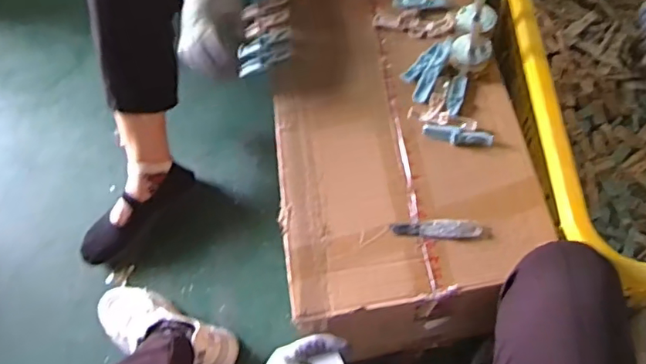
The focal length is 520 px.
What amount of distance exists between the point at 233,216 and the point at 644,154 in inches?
31.80

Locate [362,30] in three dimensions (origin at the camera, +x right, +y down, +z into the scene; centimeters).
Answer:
(6.6, -24.4, 83.6)

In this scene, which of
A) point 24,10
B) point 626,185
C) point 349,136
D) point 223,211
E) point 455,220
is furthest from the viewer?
point 24,10

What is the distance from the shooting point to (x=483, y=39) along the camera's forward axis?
2.492ft

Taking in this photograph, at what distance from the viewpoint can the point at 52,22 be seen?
138.5cm

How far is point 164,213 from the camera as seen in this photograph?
106.7cm

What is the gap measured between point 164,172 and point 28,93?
47.0 centimetres

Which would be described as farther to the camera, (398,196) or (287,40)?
(287,40)

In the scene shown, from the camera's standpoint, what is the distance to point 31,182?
1161mm

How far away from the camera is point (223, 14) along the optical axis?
807mm

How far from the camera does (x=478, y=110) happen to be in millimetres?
751

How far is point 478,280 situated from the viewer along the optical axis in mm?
644

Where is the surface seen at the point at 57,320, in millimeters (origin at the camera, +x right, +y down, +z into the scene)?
(-478, 252, 1043)

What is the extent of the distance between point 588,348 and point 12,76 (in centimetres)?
132.8

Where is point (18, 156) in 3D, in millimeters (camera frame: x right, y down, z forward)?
(-631, -56, 1196)

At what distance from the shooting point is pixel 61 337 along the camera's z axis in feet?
3.372

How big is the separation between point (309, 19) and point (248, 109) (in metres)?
0.348

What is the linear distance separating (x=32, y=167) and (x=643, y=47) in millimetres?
1231

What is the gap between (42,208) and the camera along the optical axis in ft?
3.719

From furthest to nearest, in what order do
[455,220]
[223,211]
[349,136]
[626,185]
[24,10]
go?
1. [24,10]
2. [223,211]
3. [626,185]
4. [349,136]
5. [455,220]

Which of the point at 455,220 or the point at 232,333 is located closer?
the point at 455,220

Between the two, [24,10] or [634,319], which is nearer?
[634,319]

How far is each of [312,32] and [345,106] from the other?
0.461 feet
